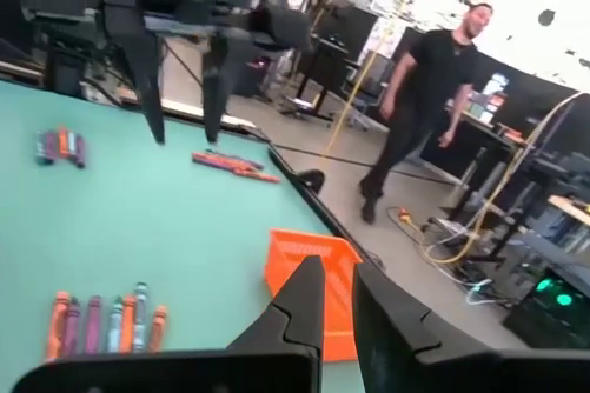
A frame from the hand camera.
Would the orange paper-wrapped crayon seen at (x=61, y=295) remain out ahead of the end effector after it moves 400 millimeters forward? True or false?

false

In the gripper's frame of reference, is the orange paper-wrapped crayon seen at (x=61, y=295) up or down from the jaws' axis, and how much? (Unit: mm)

down by 116 millimeters

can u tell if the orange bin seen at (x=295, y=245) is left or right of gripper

left

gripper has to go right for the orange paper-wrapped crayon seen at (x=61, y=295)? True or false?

false

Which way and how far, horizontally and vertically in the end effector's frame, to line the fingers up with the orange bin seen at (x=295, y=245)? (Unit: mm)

left by 25 millimeters, down by 135 millimeters

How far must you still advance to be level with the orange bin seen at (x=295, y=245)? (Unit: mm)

310 millimeters

